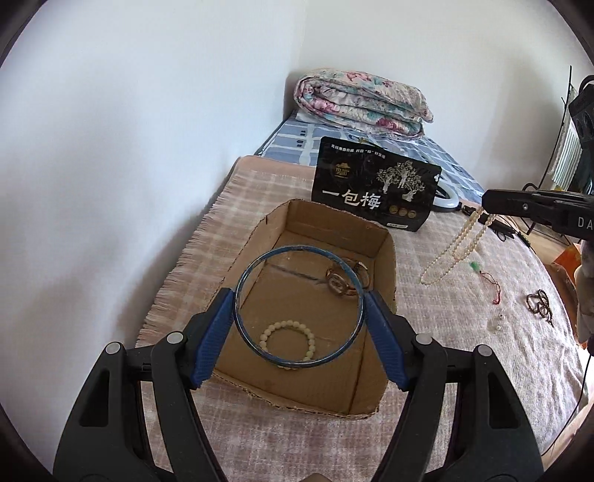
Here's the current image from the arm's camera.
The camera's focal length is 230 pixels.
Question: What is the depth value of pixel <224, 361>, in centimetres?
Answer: 21

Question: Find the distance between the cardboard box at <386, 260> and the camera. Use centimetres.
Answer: 30

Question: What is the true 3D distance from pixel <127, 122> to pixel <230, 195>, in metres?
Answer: 0.28

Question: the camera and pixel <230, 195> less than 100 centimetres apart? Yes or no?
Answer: Yes.

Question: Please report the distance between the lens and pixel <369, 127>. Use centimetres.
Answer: 107

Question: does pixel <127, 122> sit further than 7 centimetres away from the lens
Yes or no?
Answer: Yes.

